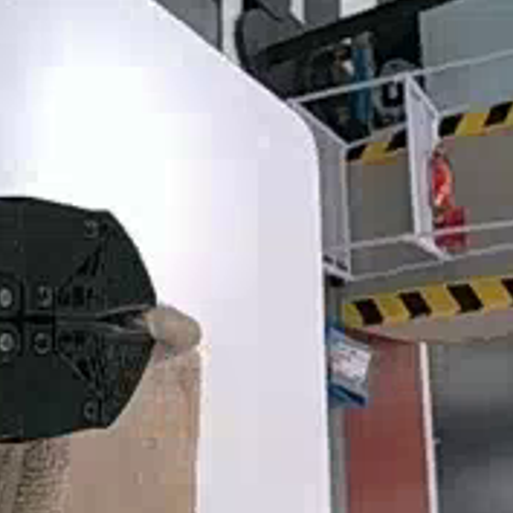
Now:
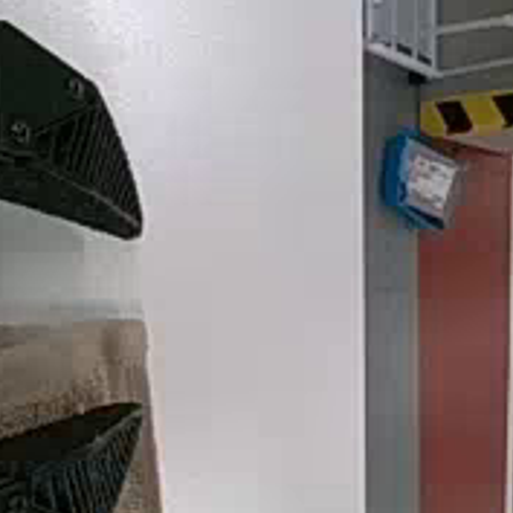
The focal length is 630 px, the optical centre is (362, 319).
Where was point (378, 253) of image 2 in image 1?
hidden
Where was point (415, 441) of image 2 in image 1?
out of view
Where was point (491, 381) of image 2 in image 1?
out of view
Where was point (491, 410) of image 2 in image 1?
out of view
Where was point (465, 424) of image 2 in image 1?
out of view
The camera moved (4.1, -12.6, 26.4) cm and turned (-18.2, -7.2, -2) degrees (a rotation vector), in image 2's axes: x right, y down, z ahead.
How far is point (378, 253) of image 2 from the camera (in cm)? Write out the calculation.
Same point in image 1: hidden, so can't triangulate
Depth by eye ≈ 186.0 cm
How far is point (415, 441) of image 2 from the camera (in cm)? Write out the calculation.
Same point in image 1: out of view, so can't triangulate
Depth by eye ≈ 213.7 cm
